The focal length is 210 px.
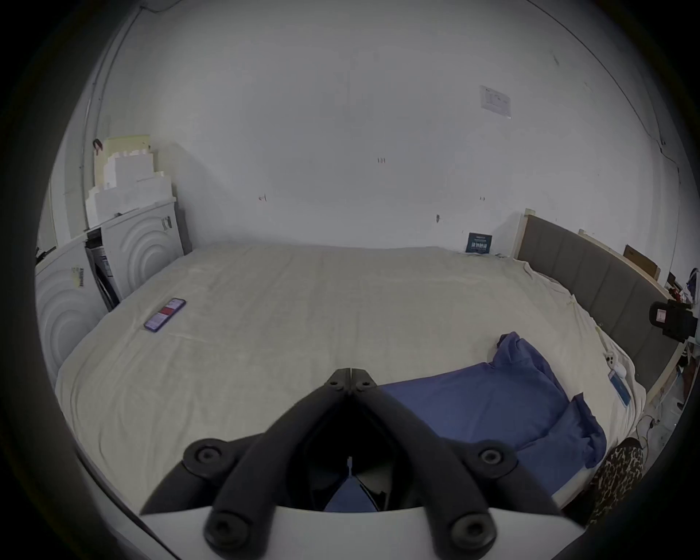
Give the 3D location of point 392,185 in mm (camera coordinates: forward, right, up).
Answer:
(992, 220, 499)

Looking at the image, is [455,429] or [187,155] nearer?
[455,429]

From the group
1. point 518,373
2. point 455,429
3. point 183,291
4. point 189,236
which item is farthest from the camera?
point 189,236

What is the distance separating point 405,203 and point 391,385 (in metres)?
0.935

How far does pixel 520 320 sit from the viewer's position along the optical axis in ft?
1.694

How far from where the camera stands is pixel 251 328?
0.486 m

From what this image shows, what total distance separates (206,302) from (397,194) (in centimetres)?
99.7

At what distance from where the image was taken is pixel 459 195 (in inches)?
39.07

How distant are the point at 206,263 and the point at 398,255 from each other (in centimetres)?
94.1

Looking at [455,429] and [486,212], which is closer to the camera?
[455,429]

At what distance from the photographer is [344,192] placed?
102.2 centimetres

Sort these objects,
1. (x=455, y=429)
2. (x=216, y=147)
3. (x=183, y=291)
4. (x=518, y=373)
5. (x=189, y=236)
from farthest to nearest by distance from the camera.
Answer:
1. (x=189, y=236)
2. (x=216, y=147)
3. (x=183, y=291)
4. (x=518, y=373)
5. (x=455, y=429)

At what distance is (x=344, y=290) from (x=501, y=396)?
0.536 meters

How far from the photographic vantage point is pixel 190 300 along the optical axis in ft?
1.865

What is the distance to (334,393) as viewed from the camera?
83mm

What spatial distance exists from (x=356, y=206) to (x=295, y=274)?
0.530 m

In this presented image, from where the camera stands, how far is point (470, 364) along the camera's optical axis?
40.3 cm

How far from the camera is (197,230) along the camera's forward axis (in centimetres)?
112.6

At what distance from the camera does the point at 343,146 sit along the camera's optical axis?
90.7cm

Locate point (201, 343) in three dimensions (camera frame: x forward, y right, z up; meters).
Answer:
(0.416, -0.375, -0.159)

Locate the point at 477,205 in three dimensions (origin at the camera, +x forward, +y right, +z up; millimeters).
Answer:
(1008, 739, 438)

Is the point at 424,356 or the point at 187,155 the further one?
the point at 187,155

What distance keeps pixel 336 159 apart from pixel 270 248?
1.881ft
